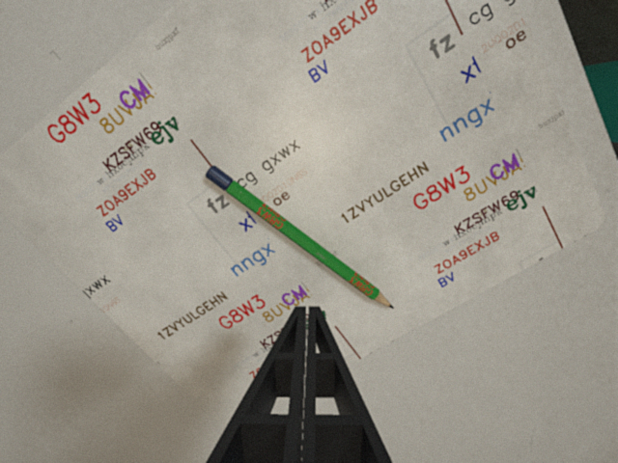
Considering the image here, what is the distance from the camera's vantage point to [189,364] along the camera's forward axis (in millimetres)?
248

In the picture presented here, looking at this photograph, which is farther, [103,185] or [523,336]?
[523,336]

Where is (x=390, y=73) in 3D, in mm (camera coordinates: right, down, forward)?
(44, -86, 186)

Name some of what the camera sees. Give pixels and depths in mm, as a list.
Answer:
- pencil (294, 233): 207 mm

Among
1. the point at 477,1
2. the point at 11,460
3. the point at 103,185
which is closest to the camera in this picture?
the point at 477,1

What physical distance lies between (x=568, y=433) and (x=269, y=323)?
0.852ft

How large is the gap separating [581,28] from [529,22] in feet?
1.924

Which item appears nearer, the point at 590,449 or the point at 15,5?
the point at 15,5

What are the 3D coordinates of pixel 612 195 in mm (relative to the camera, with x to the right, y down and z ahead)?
(188, -22, 211)

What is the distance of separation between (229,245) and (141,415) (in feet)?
0.537

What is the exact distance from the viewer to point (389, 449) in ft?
0.921

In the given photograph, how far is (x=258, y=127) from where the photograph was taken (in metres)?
0.194

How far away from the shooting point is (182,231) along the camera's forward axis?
0.215 m

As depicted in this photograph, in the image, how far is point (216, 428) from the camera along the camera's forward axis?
0.272m

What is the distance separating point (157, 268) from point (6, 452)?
0.730 ft

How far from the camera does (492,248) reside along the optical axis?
0.722ft

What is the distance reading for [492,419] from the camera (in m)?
0.270

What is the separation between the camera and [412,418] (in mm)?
269
